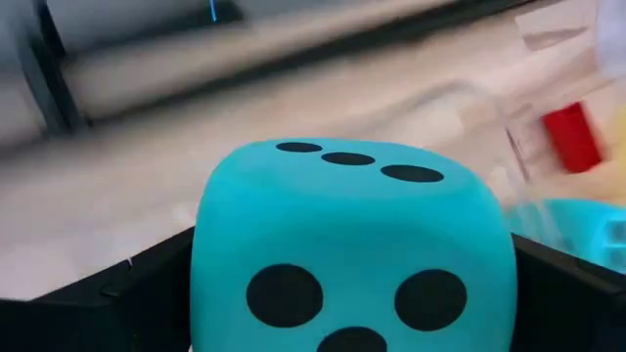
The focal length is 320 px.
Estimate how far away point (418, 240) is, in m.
0.070
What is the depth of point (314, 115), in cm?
24.9
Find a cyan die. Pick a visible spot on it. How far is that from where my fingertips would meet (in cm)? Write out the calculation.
Where the fingertips would meet: at (344, 234), depth ≈ 11.0 cm
Cyan die: at (353, 257), depth ≈ 7.0 cm
Ahead = object depth - fingertip depth = 7.0 - 11.0 = -4.0 cm
Right of the fingertips ≈ -0.2 cm
Down from the fingertips ≈ -0.2 cm
Total distance = sqrt(ahead^2 + right^2 + down^2) = sqrt((-4.0)^2 + (-0.2)^2 + (-0.2)^2) = 4.0 cm
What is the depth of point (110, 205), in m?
0.202
